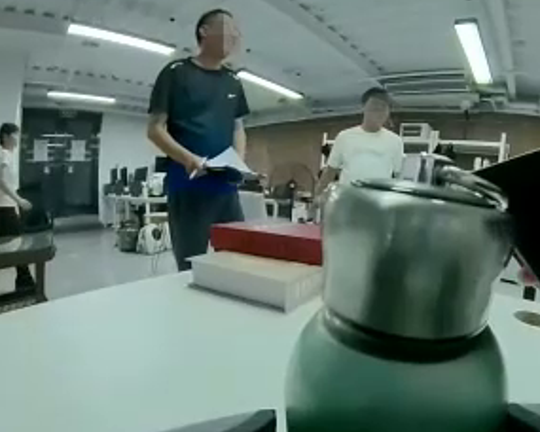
**I want to know how far point (307, 131) is from the camera. A rough figure will do. Don't use digits.**
Five hundred twenty-eight centimetres.

**Depth of point (139, 262) from the viewer? A rough figure will do. Don't use digits.**
Three hundred seventy centimetres.

**Okay, point (355, 59) versus point (470, 355): which one's closer to the camera?**
Point (470, 355).

**distance from camera to point (144, 427)? A rough figure will do. Don't use digits.**
Fifteen centimetres.

**Which of these is closer to the viewer: point (444, 143) or point (192, 126)?**
Point (192, 126).

